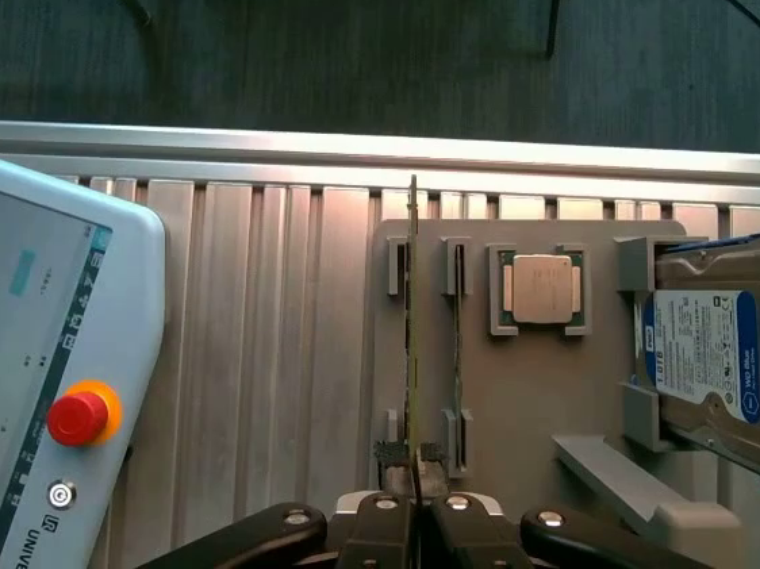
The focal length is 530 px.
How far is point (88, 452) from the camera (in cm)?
30.9
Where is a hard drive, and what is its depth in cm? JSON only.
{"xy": [728, 329], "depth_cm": 25.0}
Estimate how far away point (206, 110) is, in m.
1.203
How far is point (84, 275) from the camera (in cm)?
31.8
